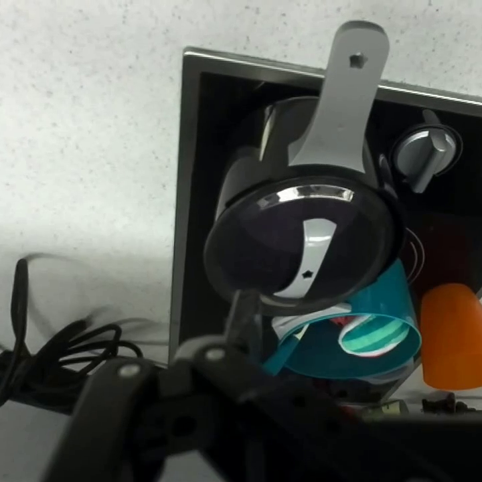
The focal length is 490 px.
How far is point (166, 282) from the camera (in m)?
0.462
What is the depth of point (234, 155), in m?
0.291
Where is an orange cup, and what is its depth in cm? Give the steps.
Position in the image: (460, 342)
Edges: (457, 283), (471, 389)
Size in pixels = √((471 - 457)² + (389 - 283)²) = 107 px
Physical size ≈ 9.8 cm
Distance from the camera = focal length × physical size / size in pixels = 490 × 9.8 / 107 = 44.9 cm
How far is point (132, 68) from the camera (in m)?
0.292
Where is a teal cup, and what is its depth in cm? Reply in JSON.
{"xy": [384, 291], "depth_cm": 36.3}
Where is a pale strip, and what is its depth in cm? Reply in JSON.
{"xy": [314, 251], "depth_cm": 27.0}
